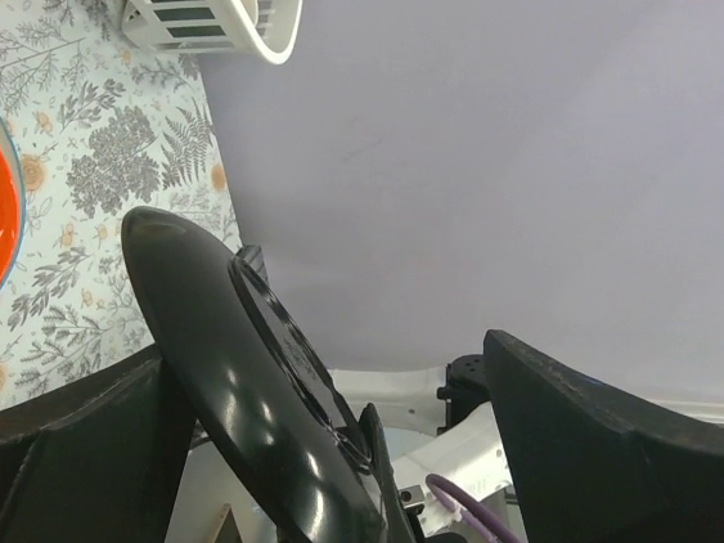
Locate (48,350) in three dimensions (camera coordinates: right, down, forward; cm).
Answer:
(-27.9, 7.0, 43.6)

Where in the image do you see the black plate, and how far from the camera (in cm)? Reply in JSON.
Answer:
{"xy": [217, 335], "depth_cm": 11.3}

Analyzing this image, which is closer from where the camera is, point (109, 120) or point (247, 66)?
point (109, 120)

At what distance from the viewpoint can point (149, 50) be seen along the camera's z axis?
1.862ft

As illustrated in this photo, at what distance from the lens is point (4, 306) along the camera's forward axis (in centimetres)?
39.4

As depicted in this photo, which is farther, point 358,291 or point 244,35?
point 358,291

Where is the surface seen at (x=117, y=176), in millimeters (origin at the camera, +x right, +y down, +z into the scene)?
(-258, -100, 523)

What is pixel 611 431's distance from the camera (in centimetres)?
7.6

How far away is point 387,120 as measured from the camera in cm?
70.9

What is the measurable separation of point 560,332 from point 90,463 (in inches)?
32.37

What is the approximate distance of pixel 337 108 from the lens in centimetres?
71.6

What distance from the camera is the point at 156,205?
0.589 meters

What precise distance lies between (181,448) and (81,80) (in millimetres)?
471

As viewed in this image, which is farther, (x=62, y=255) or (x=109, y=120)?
(x=109, y=120)

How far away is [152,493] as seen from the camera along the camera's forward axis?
105 millimetres

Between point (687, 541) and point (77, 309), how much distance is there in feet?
1.682

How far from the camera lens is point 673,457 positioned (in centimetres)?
6.2

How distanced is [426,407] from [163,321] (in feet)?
1.530
